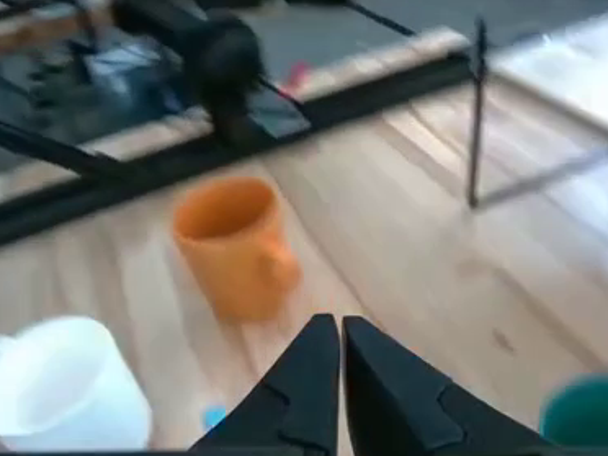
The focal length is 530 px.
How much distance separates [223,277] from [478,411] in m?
0.34

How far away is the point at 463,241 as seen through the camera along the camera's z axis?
0.48m

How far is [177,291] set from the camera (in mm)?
488

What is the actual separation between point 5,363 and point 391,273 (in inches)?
11.77

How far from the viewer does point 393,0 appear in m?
3.43

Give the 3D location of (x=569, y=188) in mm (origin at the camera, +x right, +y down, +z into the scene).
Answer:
(255, -38, 512)

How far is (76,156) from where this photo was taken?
57.0 cm

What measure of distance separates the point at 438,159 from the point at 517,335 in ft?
0.82

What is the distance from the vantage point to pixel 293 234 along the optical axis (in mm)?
526

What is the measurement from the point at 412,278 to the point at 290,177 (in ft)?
0.69

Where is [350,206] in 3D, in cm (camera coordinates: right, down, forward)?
(4.7, -2.1, 54.6)

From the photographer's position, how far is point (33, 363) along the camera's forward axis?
0.35 meters

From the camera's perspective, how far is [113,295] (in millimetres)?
499

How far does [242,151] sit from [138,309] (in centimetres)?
24.4

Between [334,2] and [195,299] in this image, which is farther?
[195,299]

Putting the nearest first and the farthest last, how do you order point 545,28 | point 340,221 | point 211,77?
point 545,28 < point 340,221 < point 211,77

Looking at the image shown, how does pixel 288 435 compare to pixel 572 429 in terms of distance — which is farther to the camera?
pixel 572 429

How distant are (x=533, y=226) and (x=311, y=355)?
1.467 feet

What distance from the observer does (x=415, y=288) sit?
44.6 cm

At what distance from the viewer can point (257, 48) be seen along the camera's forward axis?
0.59 meters

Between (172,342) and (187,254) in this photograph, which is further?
(172,342)

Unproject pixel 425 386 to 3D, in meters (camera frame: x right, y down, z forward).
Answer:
(0.017, 0.022, 0.075)

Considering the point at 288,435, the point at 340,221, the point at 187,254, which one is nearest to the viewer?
the point at 288,435
